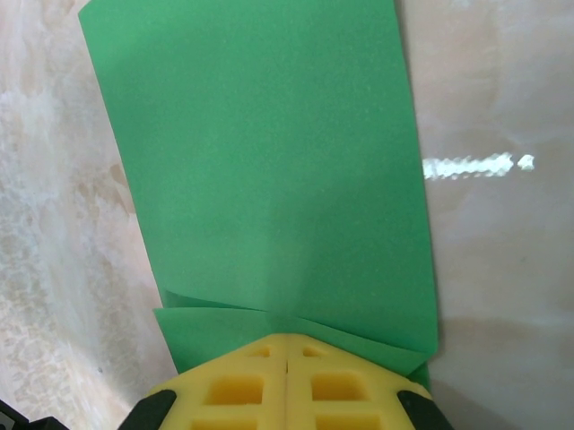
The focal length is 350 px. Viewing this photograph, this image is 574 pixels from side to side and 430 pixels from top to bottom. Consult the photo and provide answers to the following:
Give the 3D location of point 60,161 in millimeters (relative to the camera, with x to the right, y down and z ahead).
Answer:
(-113, -28, 173)

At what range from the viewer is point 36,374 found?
29.0 centimetres

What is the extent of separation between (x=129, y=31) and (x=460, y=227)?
11.4cm

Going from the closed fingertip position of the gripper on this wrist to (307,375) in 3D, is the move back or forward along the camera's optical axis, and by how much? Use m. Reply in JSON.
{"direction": "back", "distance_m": 0.025}

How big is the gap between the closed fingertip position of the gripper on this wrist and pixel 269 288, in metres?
0.018

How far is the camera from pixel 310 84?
74 mm

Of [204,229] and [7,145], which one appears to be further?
[7,145]

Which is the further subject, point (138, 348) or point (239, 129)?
point (138, 348)

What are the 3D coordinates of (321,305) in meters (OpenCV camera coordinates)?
(0.008, 0.020, 0.084)

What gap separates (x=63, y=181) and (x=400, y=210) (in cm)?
17.3

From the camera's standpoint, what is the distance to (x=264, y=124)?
0.085 meters

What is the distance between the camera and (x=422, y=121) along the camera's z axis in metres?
0.062

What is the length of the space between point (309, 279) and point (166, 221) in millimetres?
60

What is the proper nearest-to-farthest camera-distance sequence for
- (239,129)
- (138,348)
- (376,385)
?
(376,385), (239,129), (138,348)

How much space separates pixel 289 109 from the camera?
0.260ft

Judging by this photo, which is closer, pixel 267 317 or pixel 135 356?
pixel 267 317

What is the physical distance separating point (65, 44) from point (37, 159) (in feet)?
0.255

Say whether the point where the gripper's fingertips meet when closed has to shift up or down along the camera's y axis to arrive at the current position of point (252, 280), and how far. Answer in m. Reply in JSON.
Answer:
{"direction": "up", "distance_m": 0.018}

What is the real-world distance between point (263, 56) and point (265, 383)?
7.0cm

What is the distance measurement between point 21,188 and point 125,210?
5.39 inches

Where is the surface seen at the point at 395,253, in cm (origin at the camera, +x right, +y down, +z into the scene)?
(2.1, 0.7, 6.9)

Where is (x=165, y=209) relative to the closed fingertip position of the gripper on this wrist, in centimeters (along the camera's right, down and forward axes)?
(-4.2, -3.9, 2.5)

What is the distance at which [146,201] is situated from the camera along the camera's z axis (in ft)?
0.414

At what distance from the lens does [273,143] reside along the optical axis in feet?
0.275

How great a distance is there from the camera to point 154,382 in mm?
151

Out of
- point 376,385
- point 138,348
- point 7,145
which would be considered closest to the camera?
point 376,385

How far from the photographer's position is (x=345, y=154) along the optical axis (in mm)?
72
